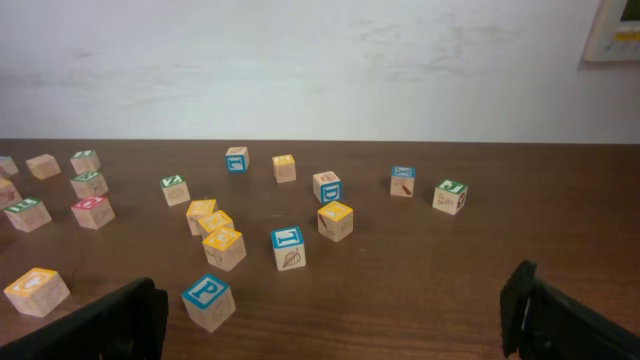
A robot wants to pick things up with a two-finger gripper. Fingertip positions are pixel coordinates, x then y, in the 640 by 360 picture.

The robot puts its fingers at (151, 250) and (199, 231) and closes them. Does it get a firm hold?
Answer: No

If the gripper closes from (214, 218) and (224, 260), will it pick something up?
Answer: No

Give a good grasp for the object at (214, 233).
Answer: [[195, 246], [240, 227]]

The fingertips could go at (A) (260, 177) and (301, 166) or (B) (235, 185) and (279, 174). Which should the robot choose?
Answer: A

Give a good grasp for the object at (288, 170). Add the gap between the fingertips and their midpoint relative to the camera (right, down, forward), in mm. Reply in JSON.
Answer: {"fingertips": [[269, 171], [303, 174]], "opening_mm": 55, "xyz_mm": [-48, -9, 503]}

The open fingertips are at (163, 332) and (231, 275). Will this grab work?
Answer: Yes

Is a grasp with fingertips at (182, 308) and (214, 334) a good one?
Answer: Yes

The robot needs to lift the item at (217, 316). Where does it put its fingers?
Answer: [[184, 340], [236, 282]]

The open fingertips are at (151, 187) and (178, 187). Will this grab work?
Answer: No

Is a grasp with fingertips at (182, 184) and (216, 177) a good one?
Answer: No

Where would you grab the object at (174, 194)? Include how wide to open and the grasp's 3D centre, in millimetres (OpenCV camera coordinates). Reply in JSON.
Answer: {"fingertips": [[161, 196], [191, 195]], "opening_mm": 44, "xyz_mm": [-200, 24, 461]}

